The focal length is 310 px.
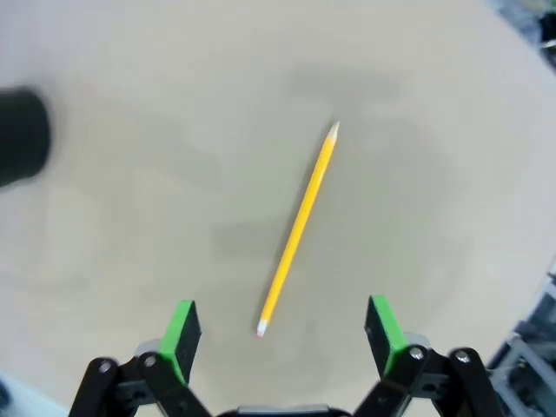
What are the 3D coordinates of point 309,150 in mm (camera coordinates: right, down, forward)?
(22, -45, 219)

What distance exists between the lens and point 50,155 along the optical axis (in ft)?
0.682

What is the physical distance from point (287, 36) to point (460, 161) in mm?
166

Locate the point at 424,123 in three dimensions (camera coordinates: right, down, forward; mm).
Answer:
(111, -69, 215)

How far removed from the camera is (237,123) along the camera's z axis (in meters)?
0.211

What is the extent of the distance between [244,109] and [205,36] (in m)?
0.061

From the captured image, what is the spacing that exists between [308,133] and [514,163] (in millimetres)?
194

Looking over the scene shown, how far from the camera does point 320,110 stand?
210mm

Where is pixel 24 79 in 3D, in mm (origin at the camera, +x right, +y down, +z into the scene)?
(-213, -114, 184)

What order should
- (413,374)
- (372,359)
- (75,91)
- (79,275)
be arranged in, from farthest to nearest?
1. (372,359)
2. (79,275)
3. (75,91)
4. (413,374)

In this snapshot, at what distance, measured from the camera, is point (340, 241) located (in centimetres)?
24.2

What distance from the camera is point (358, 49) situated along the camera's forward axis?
0.646ft

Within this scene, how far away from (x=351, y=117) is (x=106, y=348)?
31.1 cm

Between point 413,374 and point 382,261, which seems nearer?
point 413,374

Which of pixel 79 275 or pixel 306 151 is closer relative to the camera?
pixel 306 151

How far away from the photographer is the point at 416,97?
209mm

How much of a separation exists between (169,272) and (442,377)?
213mm

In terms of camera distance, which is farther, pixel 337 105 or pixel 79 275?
pixel 79 275

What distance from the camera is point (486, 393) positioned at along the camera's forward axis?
2.71 inches

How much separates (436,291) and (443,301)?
0.018m

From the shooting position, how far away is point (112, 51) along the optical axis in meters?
0.187

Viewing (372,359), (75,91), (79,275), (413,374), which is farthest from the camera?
(372,359)

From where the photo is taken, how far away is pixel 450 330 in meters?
0.281
